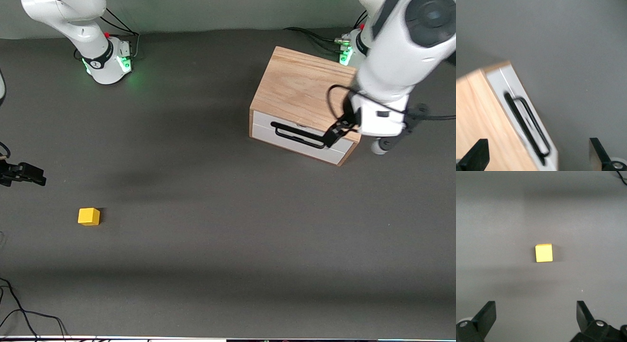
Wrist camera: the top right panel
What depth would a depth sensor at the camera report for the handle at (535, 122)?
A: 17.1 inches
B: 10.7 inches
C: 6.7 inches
A

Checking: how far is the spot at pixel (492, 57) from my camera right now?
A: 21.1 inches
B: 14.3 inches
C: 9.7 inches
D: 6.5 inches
A

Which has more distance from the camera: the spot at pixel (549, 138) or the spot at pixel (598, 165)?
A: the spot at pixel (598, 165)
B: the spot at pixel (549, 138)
B

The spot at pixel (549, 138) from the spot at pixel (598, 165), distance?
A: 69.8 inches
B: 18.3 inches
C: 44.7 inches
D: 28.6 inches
B

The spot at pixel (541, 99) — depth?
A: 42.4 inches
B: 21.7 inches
B

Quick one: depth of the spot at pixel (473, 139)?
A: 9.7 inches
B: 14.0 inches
B

